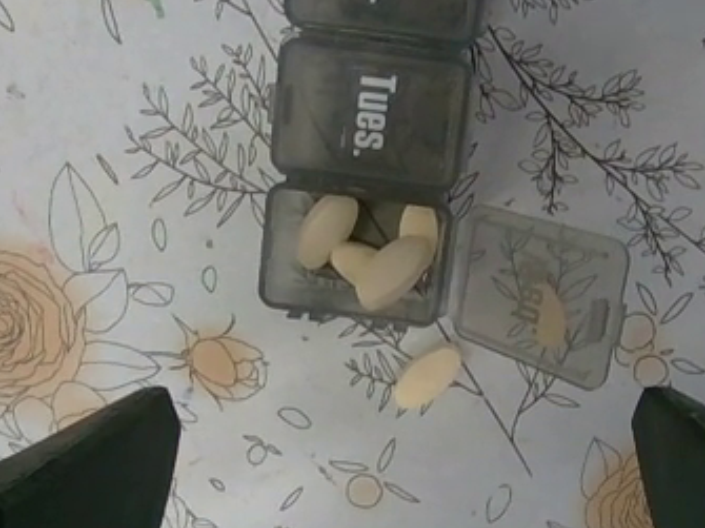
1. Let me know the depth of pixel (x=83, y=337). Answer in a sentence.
It's 20.5 cm away.
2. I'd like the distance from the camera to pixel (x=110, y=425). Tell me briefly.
12.2 cm, roughly.
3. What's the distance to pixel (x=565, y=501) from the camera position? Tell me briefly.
Looks like 20.0 cm.
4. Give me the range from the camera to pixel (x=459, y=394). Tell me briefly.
19.8 cm, roughly.
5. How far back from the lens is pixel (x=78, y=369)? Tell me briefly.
Estimated at 20.7 cm.
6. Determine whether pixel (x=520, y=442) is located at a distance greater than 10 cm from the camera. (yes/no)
yes
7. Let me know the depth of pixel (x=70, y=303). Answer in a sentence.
Pixel (x=70, y=303) sits about 20.4 cm away.
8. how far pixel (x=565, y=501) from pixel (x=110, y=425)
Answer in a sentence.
I get 12.3 cm.
